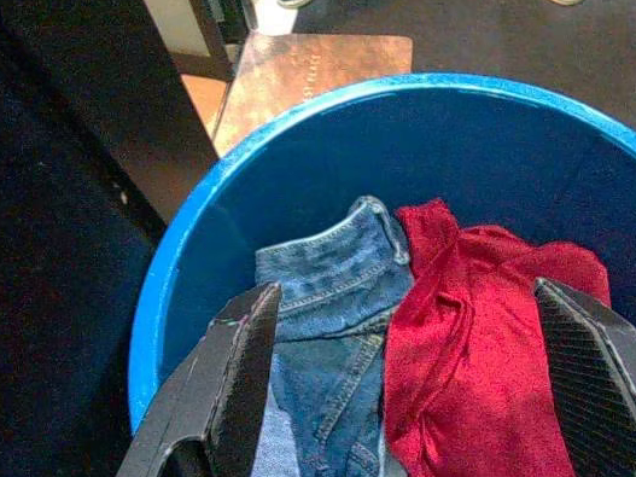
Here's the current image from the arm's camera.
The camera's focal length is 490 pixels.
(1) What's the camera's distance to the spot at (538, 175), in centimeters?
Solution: about 33.1 cm
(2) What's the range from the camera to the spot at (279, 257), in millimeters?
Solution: about 327 mm
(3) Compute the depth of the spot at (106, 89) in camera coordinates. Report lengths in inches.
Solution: about 10.4 in
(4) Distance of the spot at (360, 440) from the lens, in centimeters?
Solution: about 34.9 cm
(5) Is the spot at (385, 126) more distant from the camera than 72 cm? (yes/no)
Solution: no
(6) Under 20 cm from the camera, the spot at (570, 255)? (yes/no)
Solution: no
